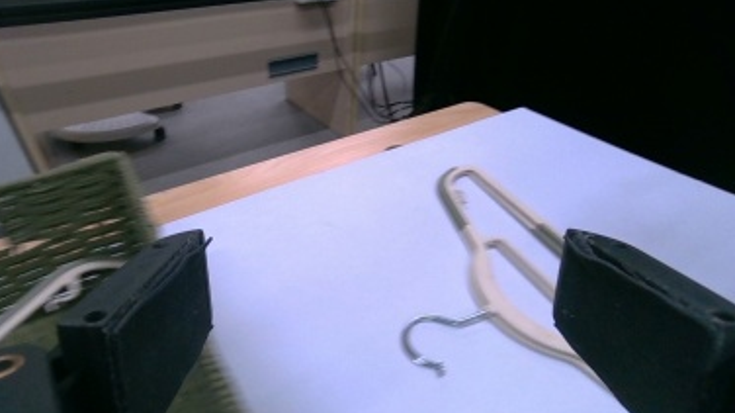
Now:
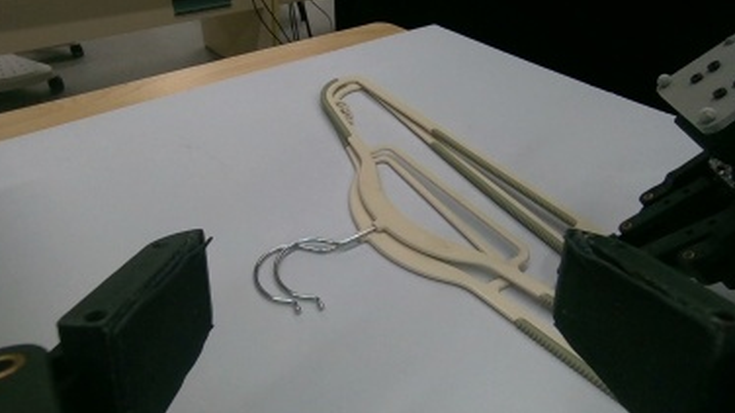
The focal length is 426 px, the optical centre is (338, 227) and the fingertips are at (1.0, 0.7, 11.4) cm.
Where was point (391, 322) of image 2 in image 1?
[513, 390]
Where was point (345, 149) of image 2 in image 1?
[460, 237]
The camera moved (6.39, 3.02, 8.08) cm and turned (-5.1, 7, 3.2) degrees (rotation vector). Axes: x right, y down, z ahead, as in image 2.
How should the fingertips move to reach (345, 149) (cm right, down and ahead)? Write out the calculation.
Match in image 1: (460, 237)
Lens distortion: small
Without the rotation = (460, 237) rotated by (5.1, -7, -3.2) degrees = (405, 194)
Parallax in x = 405 − 345 = 60 px
Pixels from centre = 405 − 338 = 67 px
Depth = (focal length × move right − pixels from centre × move ahead) / parallax = (426 × 6.39 − 67 × 8.08) / 60 = (2722.14 − 541.36) / 60 = 2180.78 / 60 = 36.3 cm
Right of the camera = (x − centre x) × depth / focal length = (345 − 338) × 36.3 / 426 = 0.6 cm
Down from the camera = (y − centre y) × depth / focal length = (149 − 227) × 36.3 / 426 = -6.6 cm
From the fingertips = (right, down, depth) − fingertips = (0.6, -6.6, 36.3) − (1.0, 0.7, 11.4) = (-0.4, -7.3, 24.9) cm
Would the fingertips close on that exact spot? no
